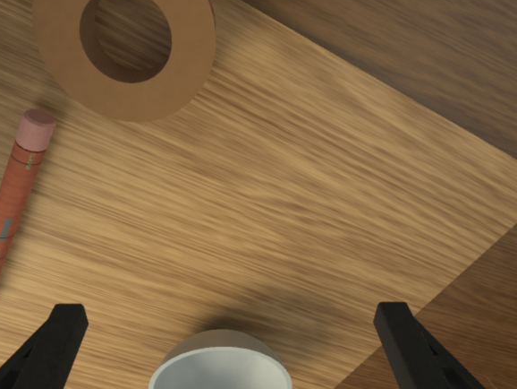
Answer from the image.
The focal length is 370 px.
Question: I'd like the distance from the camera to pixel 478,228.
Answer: Approximately 204 millimeters

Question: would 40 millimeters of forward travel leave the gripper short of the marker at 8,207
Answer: Yep

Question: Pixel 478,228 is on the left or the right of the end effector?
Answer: Right

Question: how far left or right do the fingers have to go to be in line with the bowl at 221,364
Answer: Left 6 millimeters

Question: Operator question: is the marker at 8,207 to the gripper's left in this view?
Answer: Yep

